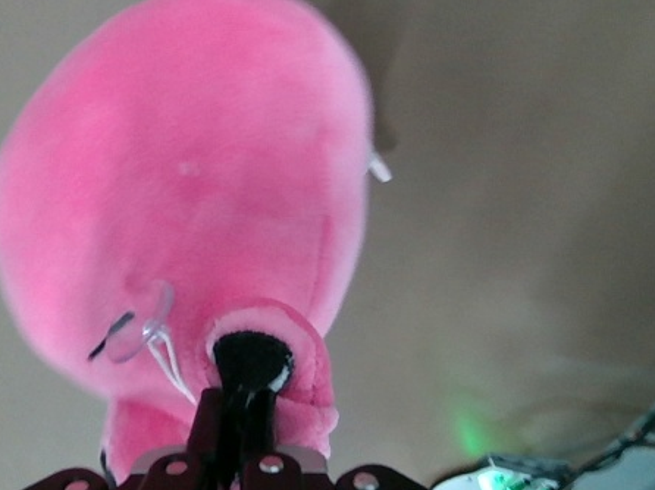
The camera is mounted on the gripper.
1. Is pixel <12, 473> more remote from the camera than pixel <357, 172>? Write 1 for yes and 0 for no.
1
2. Verify: pixel <643, 159> has smaller depth from the camera than pixel <176, 175>. Write 1 for yes and 0 for no.
0
3. Calculate the distance from pixel <384, 411> to pixel <273, 40>.
70.7 centimeters.
4. Looking at this photo, what's the depth of pixel <273, 40>?
23.6 centimeters.
